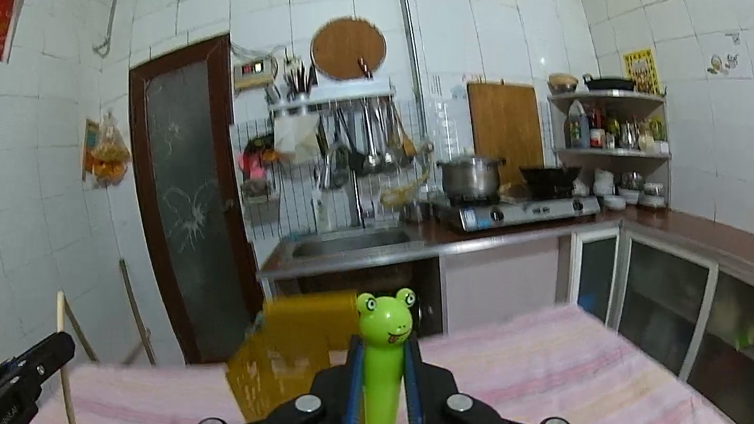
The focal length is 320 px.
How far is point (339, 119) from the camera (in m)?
1.382
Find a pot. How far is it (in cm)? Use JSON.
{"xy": [471, 174], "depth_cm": 118.7}
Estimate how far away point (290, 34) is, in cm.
127.3
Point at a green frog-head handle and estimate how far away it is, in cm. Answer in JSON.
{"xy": [382, 375], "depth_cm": 10.6}
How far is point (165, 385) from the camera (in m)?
0.423
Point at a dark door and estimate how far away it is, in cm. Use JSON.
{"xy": [187, 197], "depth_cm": 144.5}
